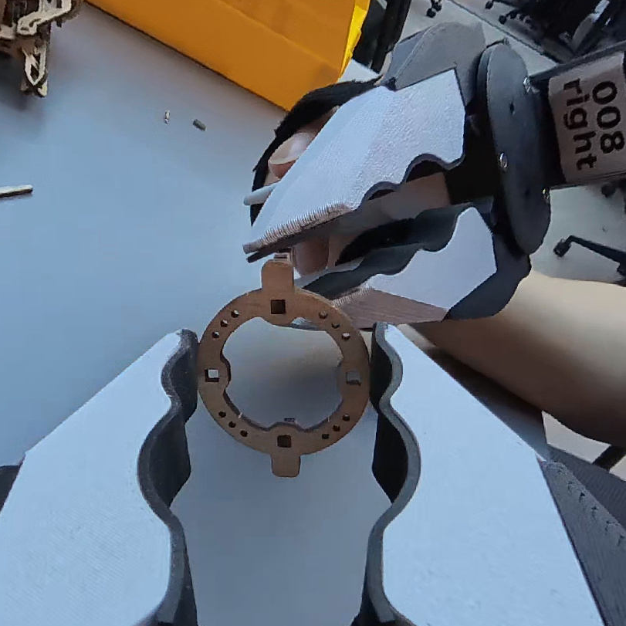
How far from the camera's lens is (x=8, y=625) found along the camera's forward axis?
0.212 ft

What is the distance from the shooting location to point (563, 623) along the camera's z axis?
6.7 cm

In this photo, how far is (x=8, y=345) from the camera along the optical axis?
0.806ft

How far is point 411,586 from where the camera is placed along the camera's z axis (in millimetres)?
71

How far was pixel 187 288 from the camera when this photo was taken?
32.1 centimetres

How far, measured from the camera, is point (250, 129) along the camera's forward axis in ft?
1.596

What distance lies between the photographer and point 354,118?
0.168 metres

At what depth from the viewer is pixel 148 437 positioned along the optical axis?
9.6 cm
